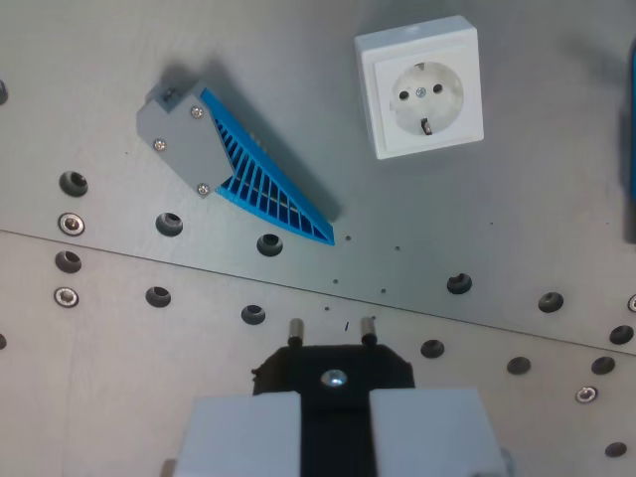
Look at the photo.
| farther from camera (the white socket vs the spot at pixel x=555, y=180) | The spot at pixel x=555, y=180. |
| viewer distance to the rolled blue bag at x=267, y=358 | No rolled blue bag visible. |
| camera range to the spot at pixel x=615, y=268 | 17.1 in. |
